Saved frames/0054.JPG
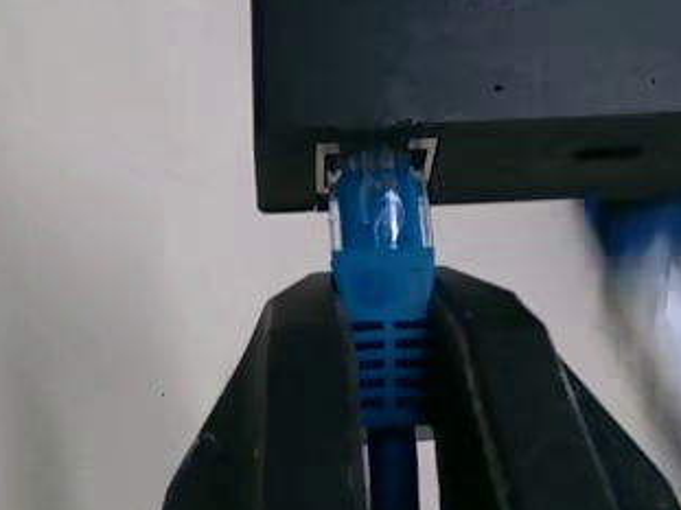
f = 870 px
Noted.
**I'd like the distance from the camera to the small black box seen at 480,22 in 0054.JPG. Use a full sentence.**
The camera's distance to the small black box seen at 480,22 in 0054.JPG comes out to 9.9cm.

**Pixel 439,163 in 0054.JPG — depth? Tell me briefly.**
The camera sees pixel 439,163 in 0054.JPG at a depth of 10.2cm.

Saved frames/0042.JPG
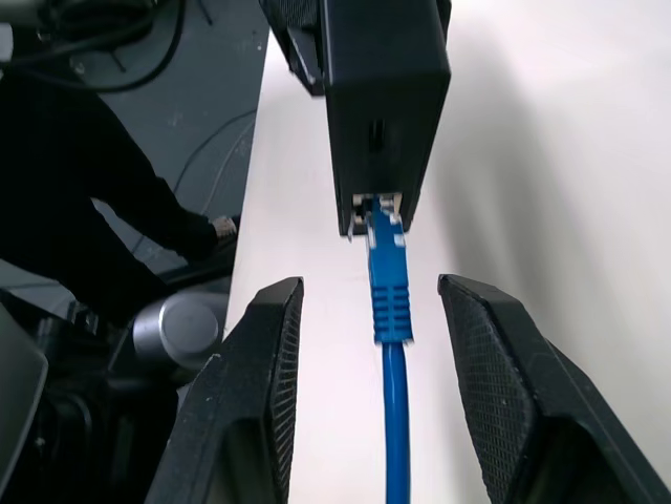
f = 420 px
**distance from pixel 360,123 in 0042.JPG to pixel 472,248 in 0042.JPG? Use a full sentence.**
The estimated distance from pixel 472,248 in 0042.JPG to pixel 360,123 in 0042.JPG is 16.3cm.

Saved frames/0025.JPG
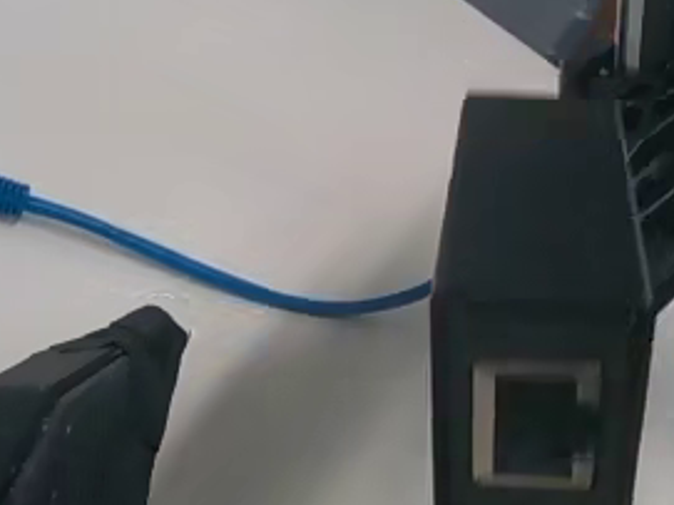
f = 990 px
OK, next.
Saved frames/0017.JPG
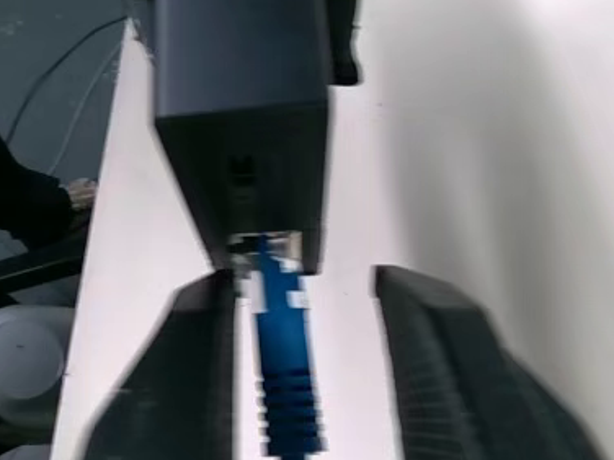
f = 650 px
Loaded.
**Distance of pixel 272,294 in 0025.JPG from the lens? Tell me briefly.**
The camera is separated from pixel 272,294 in 0025.JPG by 30.6cm.

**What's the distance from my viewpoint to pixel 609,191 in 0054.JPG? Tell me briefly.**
Pixel 609,191 in 0054.JPG sits 11.1cm from the camera.

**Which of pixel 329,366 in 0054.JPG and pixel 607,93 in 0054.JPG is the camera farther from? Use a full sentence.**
Of the pair pixel 329,366 in 0054.JPG and pixel 607,93 in 0054.JPG, the one farther out is pixel 607,93 in 0054.JPG.

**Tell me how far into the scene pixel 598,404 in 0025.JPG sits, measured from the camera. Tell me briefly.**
The camera is separated from pixel 598,404 in 0025.JPG by 9.1cm.

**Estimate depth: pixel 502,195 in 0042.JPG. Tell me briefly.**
The distance between the lens and pixel 502,195 in 0042.JPG is 24.8cm.

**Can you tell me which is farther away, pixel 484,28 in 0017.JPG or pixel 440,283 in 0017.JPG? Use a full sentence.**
Of pixel 484,28 in 0017.JPG and pixel 440,283 in 0017.JPG, the camera is farther from pixel 484,28 in 0017.JPG.

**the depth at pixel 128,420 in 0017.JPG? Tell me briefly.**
Along the camera's viewing axis, pixel 128,420 in 0017.JPG is 6.5cm out.

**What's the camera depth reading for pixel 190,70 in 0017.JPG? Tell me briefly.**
The distance from the camera to pixel 190,70 in 0017.JPG is 6.7cm.

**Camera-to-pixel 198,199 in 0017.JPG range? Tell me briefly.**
The depth of pixel 198,199 in 0017.JPG is 8.3cm.

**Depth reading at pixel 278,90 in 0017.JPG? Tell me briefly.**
Pixel 278,90 in 0017.JPG appears at a camera distance of 6.7cm.

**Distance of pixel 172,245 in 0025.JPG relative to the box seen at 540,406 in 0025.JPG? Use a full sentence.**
In the real scene, the box seen at 540,406 in 0025.JPG and pixel 172,245 in 0025.JPG are separated by 22.7cm, point to point.

